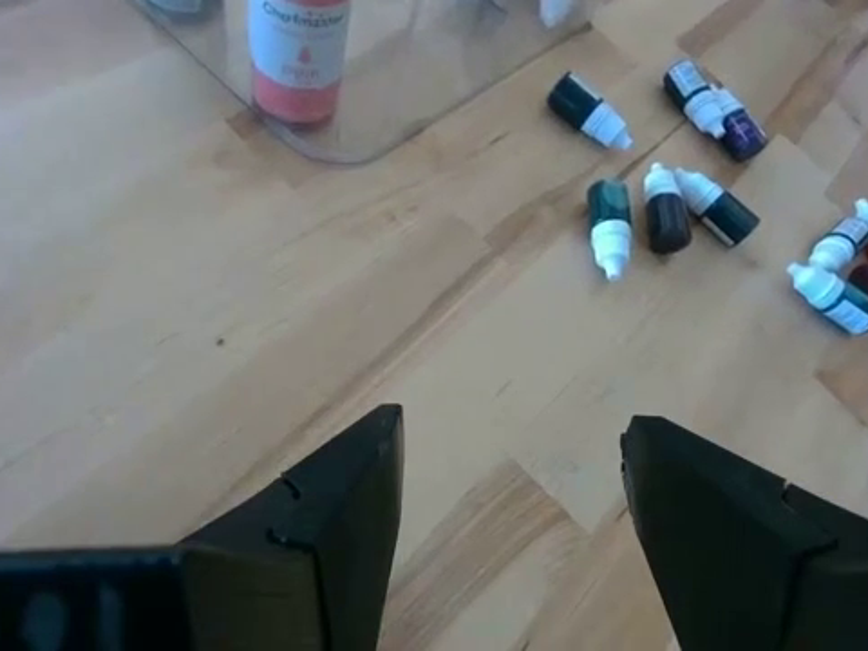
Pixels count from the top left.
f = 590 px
[request] If this image were shown on a transparent display and viewed from its front, is the white cap at x=700, y=109 to the right or left of the pink-labelled bottle at x=306, y=84?
a. left
b. right
[reply] b
[request] Seen by the camera, which item is not farther right, the pink-labelled bottle at x=306, y=84 or the white cap at x=700, y=109?
a. the white cap
b. the pink-labelled bottle
[reply] b
